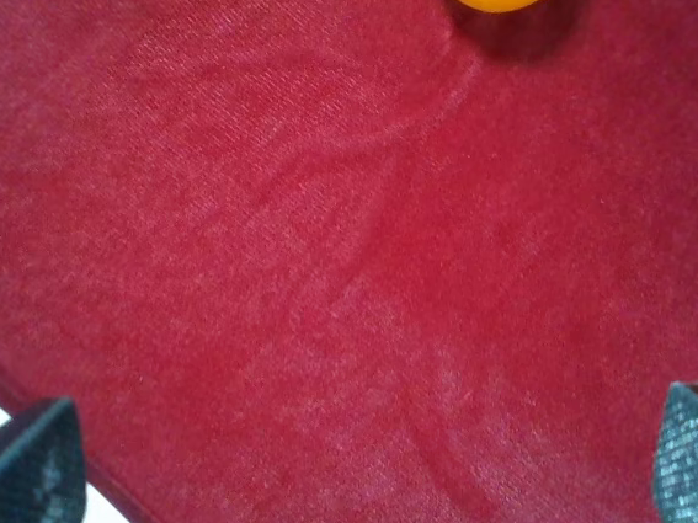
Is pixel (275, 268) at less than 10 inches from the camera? no
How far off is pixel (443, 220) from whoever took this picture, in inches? The picture puts pixel (443, 220) at a depth of 16.3 inches.
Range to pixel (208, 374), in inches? From the lens, pixel (208, 374) is about 16.3 inches away.
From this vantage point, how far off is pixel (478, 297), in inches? Pixel (478, 297) has a depth from the camera of 16.2 inches.
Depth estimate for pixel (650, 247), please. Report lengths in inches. From the viewpoint of this photo, pixel (650, 247) is 16.1 inches away.
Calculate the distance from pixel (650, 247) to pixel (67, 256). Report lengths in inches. The straight-line distance between pixel (650, 247) and pixel (67, 256) is 12.6 inches.
